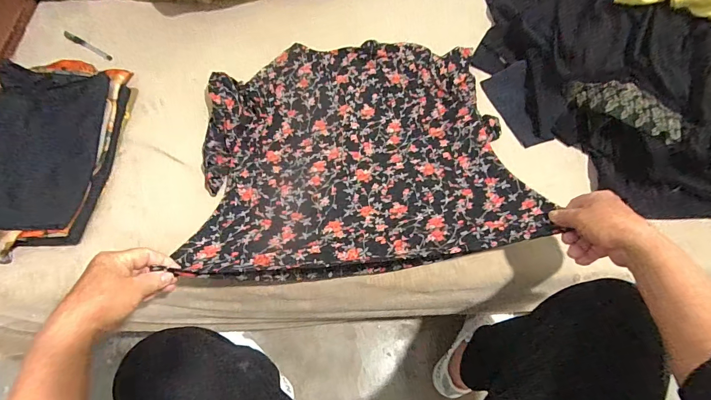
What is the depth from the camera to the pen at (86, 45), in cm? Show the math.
Opposite edges: (63, 33), (112, 59)
Real span across the view ~ 11.8 cm
Apparent span = sqrt((112 - 63)**2 + (59 - 33)**2) = 55 px
Focal length ~ 370 px
Distance from the camera = focal length * real span / apparent span = 370 * 11.8 / 55 = 79.4 cm
